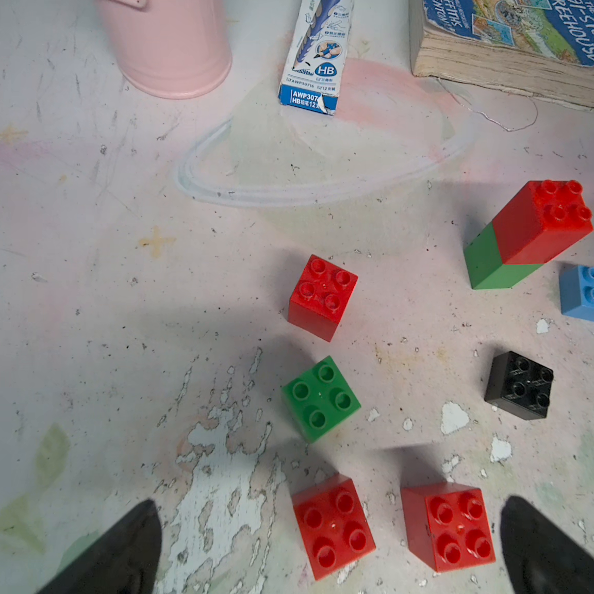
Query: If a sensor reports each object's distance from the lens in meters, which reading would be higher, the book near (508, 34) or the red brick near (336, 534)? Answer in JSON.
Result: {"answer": "the book"}
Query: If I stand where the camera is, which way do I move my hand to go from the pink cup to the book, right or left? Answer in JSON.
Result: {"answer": "right"}
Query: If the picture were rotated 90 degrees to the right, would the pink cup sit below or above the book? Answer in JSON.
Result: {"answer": "above"}
